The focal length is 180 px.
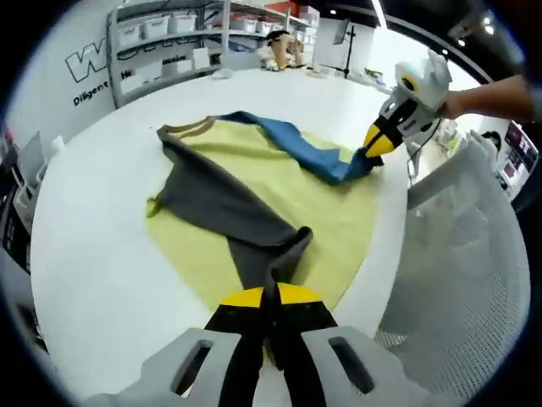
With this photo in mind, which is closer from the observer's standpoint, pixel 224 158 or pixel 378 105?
pixel 224 158

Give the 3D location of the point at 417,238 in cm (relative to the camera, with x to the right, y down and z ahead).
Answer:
(24.0, 6.1, 22.9)

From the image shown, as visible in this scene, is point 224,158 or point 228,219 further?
point 224,158

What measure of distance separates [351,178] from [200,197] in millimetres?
228

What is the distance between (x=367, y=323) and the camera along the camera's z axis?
0.135 metres

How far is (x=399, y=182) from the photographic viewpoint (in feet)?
0.967

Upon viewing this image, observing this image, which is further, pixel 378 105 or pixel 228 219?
pixel 378 105

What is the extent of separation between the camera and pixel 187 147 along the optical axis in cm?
25.5

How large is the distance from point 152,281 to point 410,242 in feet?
1.157

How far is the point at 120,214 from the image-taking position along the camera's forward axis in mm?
191

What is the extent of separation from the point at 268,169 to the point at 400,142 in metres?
0.211

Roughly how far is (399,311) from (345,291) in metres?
0.086

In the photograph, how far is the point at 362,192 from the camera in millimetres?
258

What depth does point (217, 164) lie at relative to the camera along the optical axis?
0.265 metres

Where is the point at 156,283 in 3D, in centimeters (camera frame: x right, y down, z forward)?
(-12.3, 8.4, 14.4)

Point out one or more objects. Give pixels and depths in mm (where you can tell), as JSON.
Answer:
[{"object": "white mesh chair", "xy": [457, 271]}, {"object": "yellow-green template", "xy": [339, 220], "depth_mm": 219}, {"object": "white round table", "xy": [102, 254]}]

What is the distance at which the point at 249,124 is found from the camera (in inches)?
13.90

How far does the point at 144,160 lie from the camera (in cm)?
27.3
